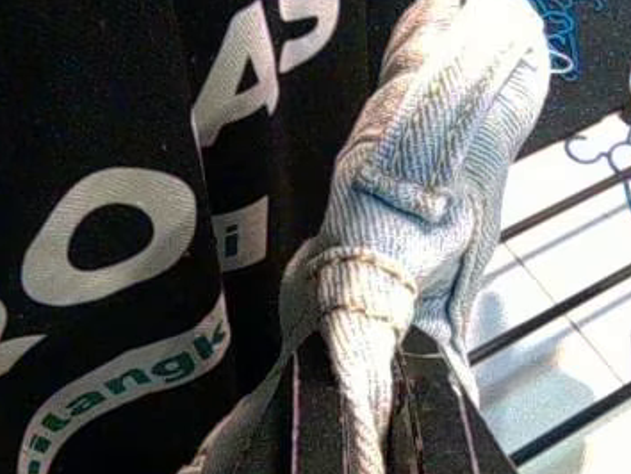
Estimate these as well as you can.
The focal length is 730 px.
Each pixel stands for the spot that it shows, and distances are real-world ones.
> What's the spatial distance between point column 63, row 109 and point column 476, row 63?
2.6 inches
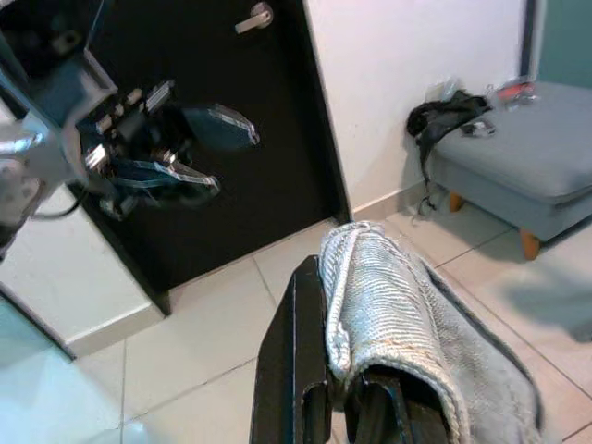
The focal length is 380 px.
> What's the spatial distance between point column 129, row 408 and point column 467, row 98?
55.9 inches
